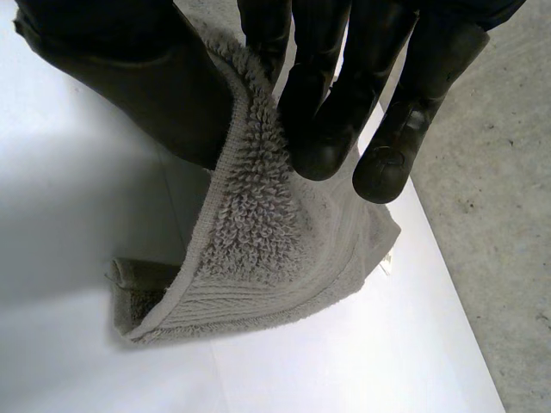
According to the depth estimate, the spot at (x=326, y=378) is 253 mm from the camera.
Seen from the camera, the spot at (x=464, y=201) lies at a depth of 592 mm.
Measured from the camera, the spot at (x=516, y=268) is 549 mm away.
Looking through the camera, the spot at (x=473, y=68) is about 573 mm away.
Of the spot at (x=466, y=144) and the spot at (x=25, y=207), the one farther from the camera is the spot at (x=466, y=144).
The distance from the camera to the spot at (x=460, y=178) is 594 mm.
